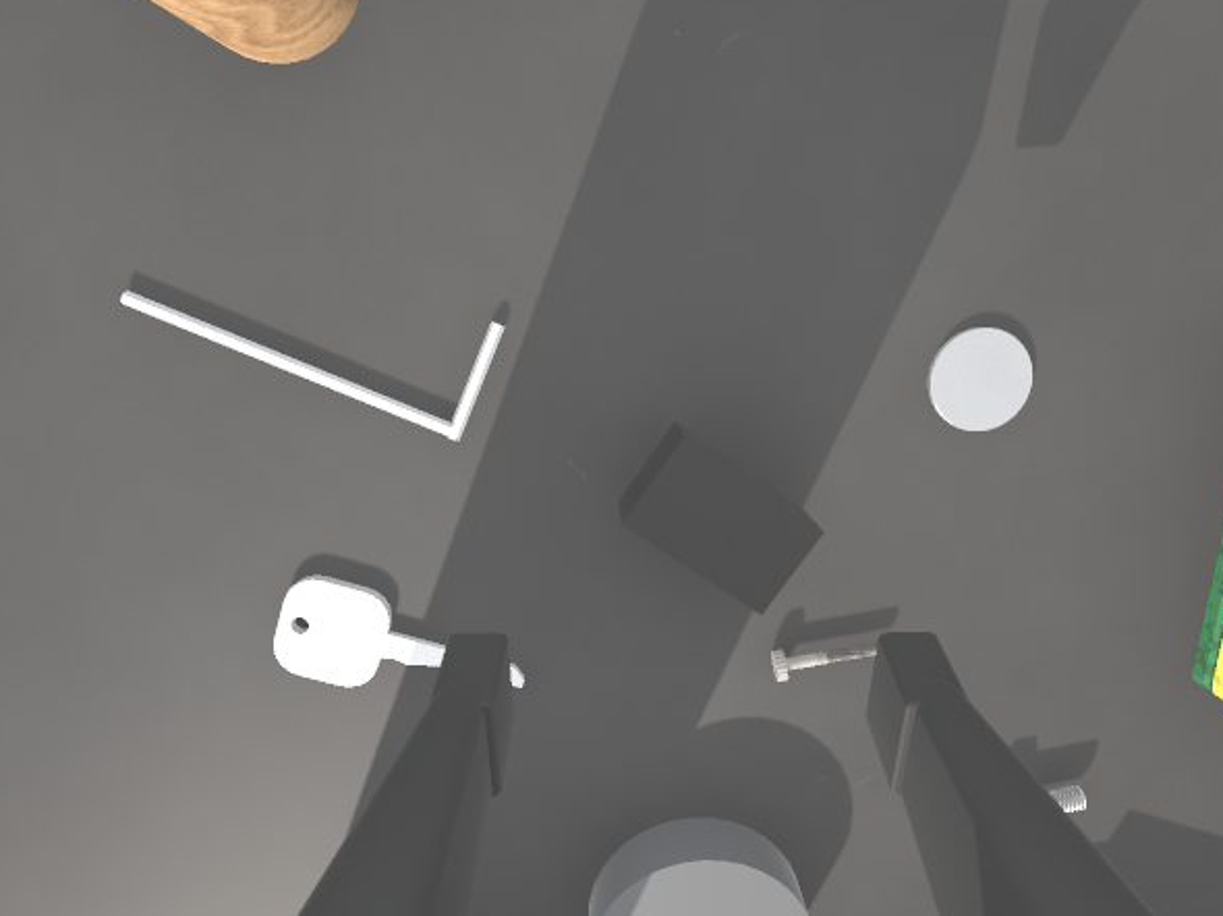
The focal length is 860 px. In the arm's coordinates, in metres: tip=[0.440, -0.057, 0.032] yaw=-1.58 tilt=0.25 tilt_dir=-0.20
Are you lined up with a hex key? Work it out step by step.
Hex key: at (328, 378)
Where the gripper would land: (663, 563)
Error right in the image ≈ -0.072 m
Error up in the image ≈ 0.045 m
Image right, in the arm's axes = (cos(yaw), sin(yaw)) = (cos(-1.58), sin(-1.58)) = (-0.009, -1.000)
Image up, in the arm's axes = (-sin(yaw), cos(yaw)) = (1.000, -0.009)
Move = error right * image right + error up * image up = -0.072 * (-0.009, -1.000) + 0.045 * (1.000, -0.009) = (0.046, 0.072) m
Goal = tip + move = (0.440, -0.057) + (0.046, 0.072) = (0.486, 0.015) m
Distance to move = sqrt(0.046^2 + 0.072^2) = 0.085 m
Lined up (within 0.02 m)? 0.085 >= 0.02, so no
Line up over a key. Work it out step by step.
Key: at (347, 635)
Where the gripper would land: (663, 563)
Error right in the image ≈ -0.074 m
Error up in the image ≈ -0.015 m
Image right, in the arm's axes = (cos(yaw), sin(yaw)) = (cos(-1.58), sin(-1.58)) = (-0.009, -1.000)
Image up, in the arm's axes = (-sin(yaw), cos(yaw)) = (1.000, -0.009)
Move = error right * image right + error up * image up = -0.074 * (-0.009, -1.000) + (-0.015) * (1.000, -0.009) = (-0.014, 0.074) m
Goal = tip + move = (0.440, -0.057) + (-0.014, 0.074) = (0.426, 0.017) m
Distance to move = sqrt((-0.014)^2 + 0.074^2) = 0.075 m
Lined up to begin with (within 0.02 m)? 0.075 >= 0.02, so no
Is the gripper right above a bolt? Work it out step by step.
Bolt: at (817, 657)
Where the gripper would land: (663, 563)
Error right in the image ≈ 0.036 m
Error up in the image ≈ -0.023 m
Image right, in the arm's axes = (cos(yaw), sin(yaw)) = (cos(-1.58), sin(-1.58)) = (-0.009, -1.000)
Image up, in the arm's axes = (-sin(yaw), cos(yaw)) = (1.000, -0.009)
Move = error right * image right + error up * image up = 0.036 * (-0.009, -1.000) + (-0.023) * (1.000, -0.009) = (-0.023, -0.036) m
Goal = tip + move = (0.440, -0.057) + (-0.023, -0.036) = (0.417, -0.093) m
Distance to move = sqrt((-0.023)^2 + (-0.036)^2) = 0.043 m
Lined up (within 0.02 m)? 0.043 >= 0.02, so no
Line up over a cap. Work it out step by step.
Cap: at (699, 900)
Where the gripper would land: (663, 563)
Error right in the image ≈ 0.008 m
Error up in the image ≈ -0.078 m
Image right, in the arm's axes = (cos(yaw), sin(yaw)) = (cos(-1.58), sin(-1.58)) = (-0.009, -1.000)
Image up, in the arm's axes = (-sin(yaw), cos(yaw)) = (1.000, -0.009)
Move = error right * image right + error up * image up = 0.008 * (-0.009, -1.000) + (-0.078) * (1.000, -0.009) = (-0.078, -0.007) m
Goal = tip + move = (0.440, -0.057) + (-0.078, -0.007) = (0.362, -0.064) m
Distance to move = sqrt((-0.078)^2 + (-0.007)^2) = 0.078 m
Lined up to begin with (within 0.02 m)? 0.078 >= 0.02, so no
